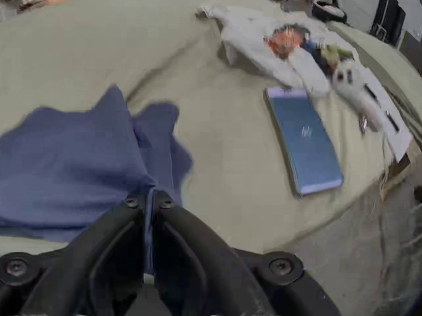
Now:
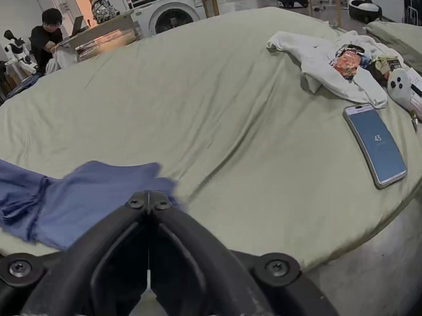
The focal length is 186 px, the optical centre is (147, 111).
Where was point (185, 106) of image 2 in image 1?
[83, 63]
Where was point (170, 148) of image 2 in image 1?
[52, 106]
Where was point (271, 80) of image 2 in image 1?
[185, 44]
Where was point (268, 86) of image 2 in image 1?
[179, 50]
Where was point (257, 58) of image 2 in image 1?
[184, 23]
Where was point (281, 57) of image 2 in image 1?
[208, 23]
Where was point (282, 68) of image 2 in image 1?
[203, 34]
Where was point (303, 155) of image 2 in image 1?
[194, 130]
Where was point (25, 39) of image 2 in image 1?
out of view
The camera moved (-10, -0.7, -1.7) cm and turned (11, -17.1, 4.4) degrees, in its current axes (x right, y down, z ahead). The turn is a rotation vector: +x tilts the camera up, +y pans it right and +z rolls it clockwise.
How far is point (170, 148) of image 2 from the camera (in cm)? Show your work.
Match in image 1: (52, 106)
Lens distortion: too large to triangulate
Depth ≈ 30.5 cm
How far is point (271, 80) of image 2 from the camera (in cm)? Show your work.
Match in image 1: (185, 44)
Lens distortion: too large to triangulate
Depth ≈ 33.4 cm
